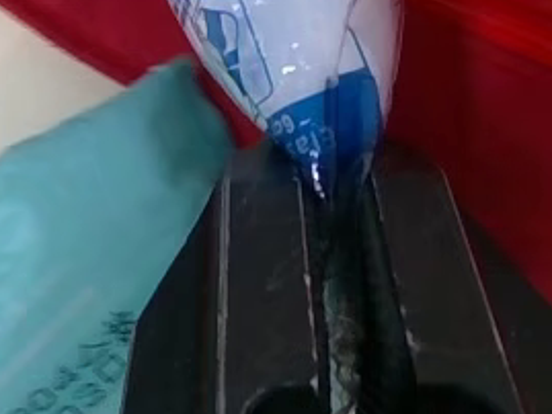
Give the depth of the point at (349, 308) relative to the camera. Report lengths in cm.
Around 8.1 cm

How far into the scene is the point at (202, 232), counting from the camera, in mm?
Around 76 mm

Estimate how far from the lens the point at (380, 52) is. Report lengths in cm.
Around 8.7 cm

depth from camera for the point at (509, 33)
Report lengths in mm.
Around 100 mm

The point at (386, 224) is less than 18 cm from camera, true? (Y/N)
Y

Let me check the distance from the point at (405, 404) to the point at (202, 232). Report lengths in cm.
Around 2.4 cm

